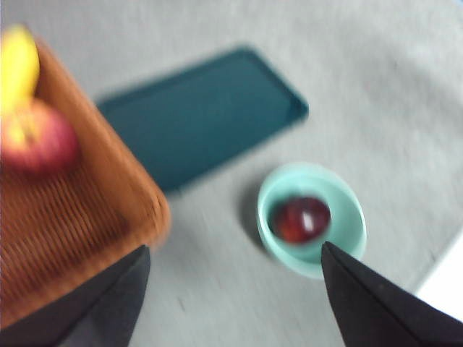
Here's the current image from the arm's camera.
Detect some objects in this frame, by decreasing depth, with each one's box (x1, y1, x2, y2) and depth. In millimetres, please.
dark teal tray: [99, 48, 308, 192]; 426 mm
mint green bowl: [257, 163, 367, 279]; 371 mm
red apple: [271, 197, 331, 244]; 343 mm
yellow banana: [0, 25, 40, 115]; 333 mm
brown basket: [0, 42, 170, 327]; 323 mm
red apple: [1, 99, 80, 175]; 296 mm

